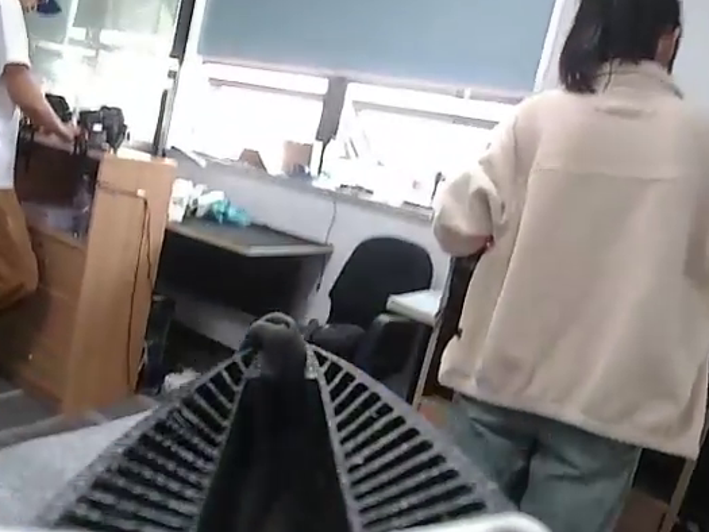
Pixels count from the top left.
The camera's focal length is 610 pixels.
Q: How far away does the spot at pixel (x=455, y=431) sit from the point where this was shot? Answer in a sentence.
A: The distance from the camera to the spot at pixel (x=455, y=431) comes out to 1.09 m.
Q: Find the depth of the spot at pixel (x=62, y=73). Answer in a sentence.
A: The spot at pixel (x=62, y=73) is at a depth of 2.75 m.
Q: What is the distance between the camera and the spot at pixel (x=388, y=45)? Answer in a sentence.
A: Along the camera's viewing axis, the spot at pixel (x=388, y=45) is 2.42 m out.
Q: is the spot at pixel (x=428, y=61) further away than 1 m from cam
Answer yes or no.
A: yes
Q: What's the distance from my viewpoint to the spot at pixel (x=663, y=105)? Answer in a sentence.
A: The scene depth at the spot at pixel (x=663, y=105) is 0.95 m.
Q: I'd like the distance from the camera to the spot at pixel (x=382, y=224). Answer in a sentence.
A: The spot at pixel (x=382, y=224) lies at roughly 2.36 m from the camera.
